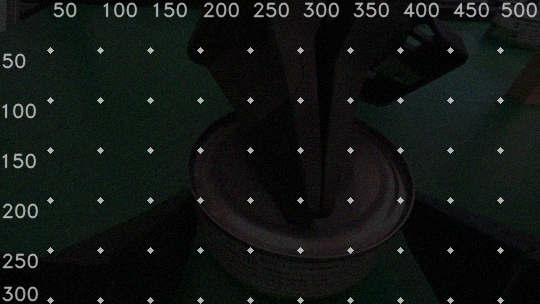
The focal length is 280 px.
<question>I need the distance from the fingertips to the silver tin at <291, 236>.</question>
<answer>1 in</answer>
